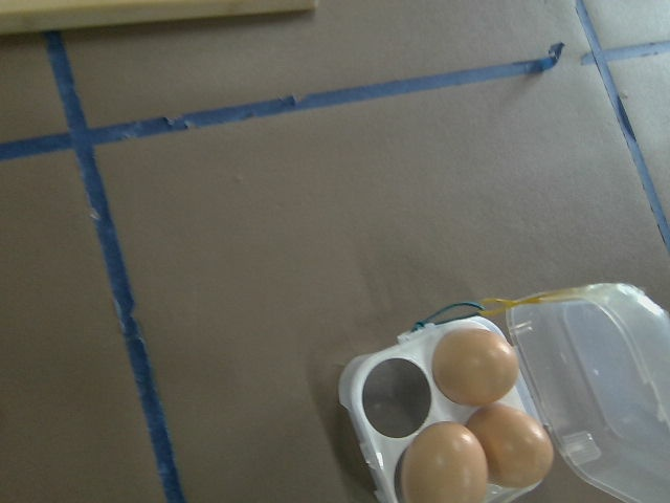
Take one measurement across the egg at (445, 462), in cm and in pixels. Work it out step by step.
Physical span ≈ 4.2 cm
Edges: (402, 462), (486, 462)
Span in pixels = 486 − 402 = 84 px
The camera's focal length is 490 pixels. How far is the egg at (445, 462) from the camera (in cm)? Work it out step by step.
Distance from the camera = focal length × physical span / span in pixels = 490 × 4.2 / 84 = 24.5 cm
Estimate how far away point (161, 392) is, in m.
0.267
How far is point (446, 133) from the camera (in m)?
0.349
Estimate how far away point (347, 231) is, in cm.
31.4
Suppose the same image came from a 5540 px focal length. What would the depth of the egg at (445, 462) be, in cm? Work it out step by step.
Distance from the camera = focal length × physical span / span in pixels = 5540 × 4.2 / 84 = 277.0 cm
